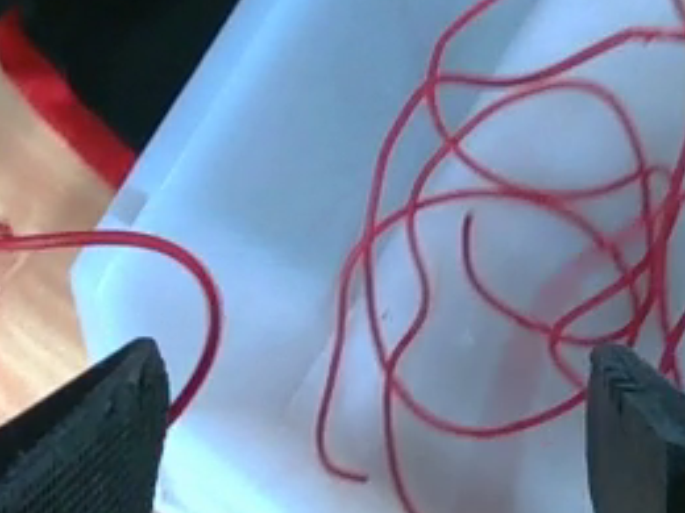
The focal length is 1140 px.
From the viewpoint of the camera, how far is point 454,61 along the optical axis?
25.2 centimetres

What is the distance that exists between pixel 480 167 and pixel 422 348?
4.4 centimetres

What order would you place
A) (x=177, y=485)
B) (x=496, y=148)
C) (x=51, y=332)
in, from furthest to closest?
(x=51, y=332) > (x=496, y=148) > (x=177, y=485)

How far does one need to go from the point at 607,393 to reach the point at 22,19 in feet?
0.78

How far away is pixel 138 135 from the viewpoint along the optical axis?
276 millimetres

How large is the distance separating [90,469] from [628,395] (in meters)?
0.06

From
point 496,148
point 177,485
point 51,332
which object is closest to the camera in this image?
point 177,485

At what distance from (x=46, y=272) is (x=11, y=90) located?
2.42 inches

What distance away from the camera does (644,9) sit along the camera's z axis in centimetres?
25.3

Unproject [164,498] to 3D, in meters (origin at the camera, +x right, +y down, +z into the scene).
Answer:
(-0.036, 0.050, 0.240)

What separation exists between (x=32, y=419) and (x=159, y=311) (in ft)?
0.34

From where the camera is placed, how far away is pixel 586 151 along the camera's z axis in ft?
0.83

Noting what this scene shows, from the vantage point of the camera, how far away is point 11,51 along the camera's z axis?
0.32 m

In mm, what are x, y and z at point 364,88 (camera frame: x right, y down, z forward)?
(5, -35, 233)

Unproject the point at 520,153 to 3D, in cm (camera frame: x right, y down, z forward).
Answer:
(4.1, -2.4, 25.9)

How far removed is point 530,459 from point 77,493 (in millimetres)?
148

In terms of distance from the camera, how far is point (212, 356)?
0.784 ft

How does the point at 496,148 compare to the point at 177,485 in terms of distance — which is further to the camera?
the point at 496,148

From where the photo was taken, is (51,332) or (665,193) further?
(51,332)

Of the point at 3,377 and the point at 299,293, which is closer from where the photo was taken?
the point at 299,293

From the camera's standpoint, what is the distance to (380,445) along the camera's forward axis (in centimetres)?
25.8

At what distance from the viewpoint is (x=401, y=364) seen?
10.24 inches

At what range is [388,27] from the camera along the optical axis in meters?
0.23
